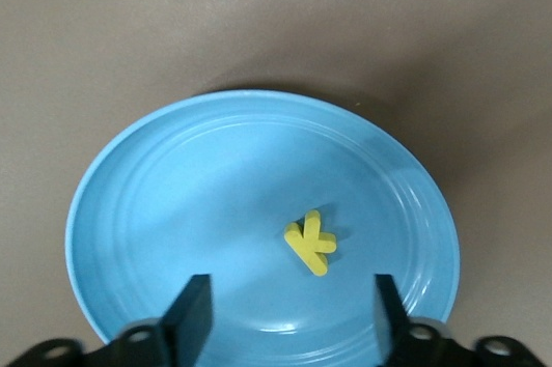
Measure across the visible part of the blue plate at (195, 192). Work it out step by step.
True span ≈ 18.8 cm
Edge pixels: (66, 237), (456, 237)
Apparent span = 456 - 66 = 390 px
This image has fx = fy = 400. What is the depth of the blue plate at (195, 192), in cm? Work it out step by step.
Distance from the camera = focal length * true span / apparent span = 400 * 18.8 / 390 = 19.3 cm
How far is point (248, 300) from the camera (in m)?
0.229
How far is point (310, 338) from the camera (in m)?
0.235
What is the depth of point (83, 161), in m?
0.210
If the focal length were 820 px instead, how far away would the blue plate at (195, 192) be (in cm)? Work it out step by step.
Distance from the camera = focal length * true span / apparent span = 820 * 18.8 / 390 = 39.5 cm
